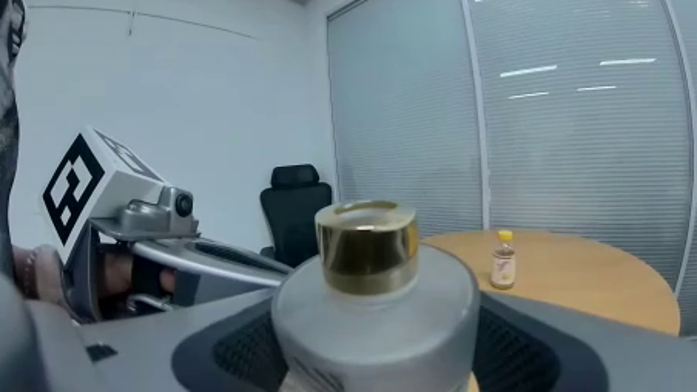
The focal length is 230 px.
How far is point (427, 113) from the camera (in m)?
1.333
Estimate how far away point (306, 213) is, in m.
1.607
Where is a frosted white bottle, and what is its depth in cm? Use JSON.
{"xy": [378, 318], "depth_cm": 5.9}
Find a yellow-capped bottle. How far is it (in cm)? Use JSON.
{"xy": [505, 256], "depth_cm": 59.2}
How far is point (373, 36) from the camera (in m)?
1.475
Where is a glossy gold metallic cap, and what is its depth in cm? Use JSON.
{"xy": [367, 243], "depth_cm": 6.2}
